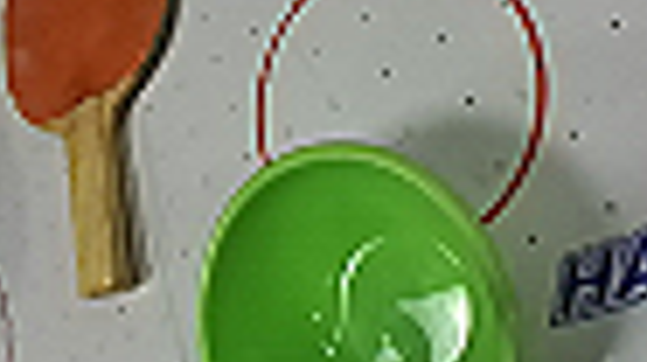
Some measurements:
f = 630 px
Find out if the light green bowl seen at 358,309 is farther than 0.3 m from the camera no
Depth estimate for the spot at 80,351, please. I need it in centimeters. 35.3 cm
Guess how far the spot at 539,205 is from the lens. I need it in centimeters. 20.4 cm
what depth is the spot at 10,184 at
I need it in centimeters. 40.9 cm
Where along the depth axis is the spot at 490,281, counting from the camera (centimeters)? 16.2 cm
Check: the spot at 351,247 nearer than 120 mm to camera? no
